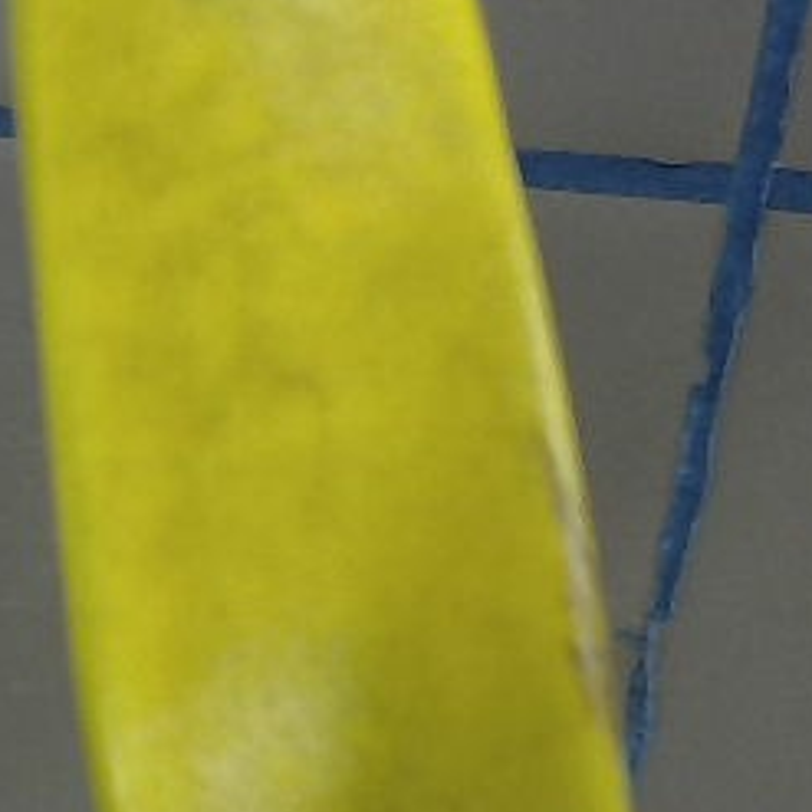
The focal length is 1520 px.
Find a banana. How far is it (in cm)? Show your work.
Location: (340, 622)
Opposite edges: (54, 453), (563, 390)
Size in pixels = √((563 - 54)² + (453 - 390)²) = 513 px
Actual size ≈ 3.7 cm
Depth = focal length × actual size / size in pixels = 1520 × 3.7 / 513 = 11.0 cm
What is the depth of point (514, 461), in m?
0.102
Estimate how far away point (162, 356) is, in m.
0.105
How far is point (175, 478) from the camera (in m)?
0.104
